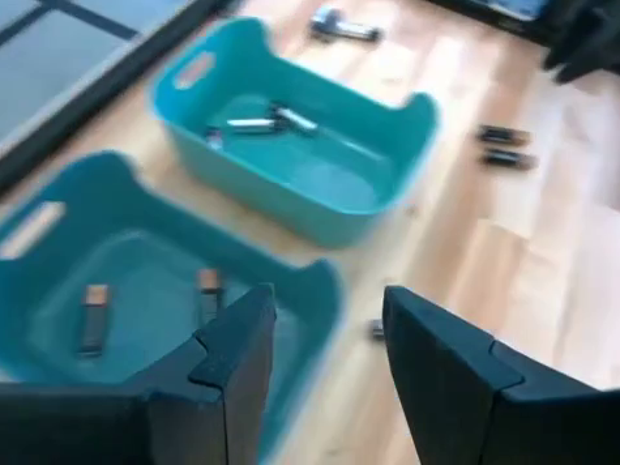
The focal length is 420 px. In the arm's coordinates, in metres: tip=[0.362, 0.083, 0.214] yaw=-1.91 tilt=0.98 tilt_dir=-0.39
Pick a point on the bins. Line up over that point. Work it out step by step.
Bins: pixel (140, 289)
Where the gripper would land: (287, 449)
Offset right in the picture ≈ -0.111 m
Offset up in the picture ≈ 0.103 m
Picture right, in the arm's axes = (cos(yaw), sin(yaw)) = (cos(-1.91), sin(-1.91)) = (-0.333, -0.943)
Picture up, in the arm's axes = (-sin(yaw), cos(yaw)) = (0.943, -0.333)
Move = offset right × picture right + offset up × picture up = -0.111 × (-0.333, -0.943) + 0.103 × (0.943, -0.333) = (0.134, 0.070) m
Target = tip + move = (0.362, 0.083) + (0.134, 0.070) = (0.496, 0.153) m
Length of the move = √(0.134² + 0.070²) = 0.151 m
Lined up before the move (within 0.02 m)? 0.151 ≥ 0.02, so no
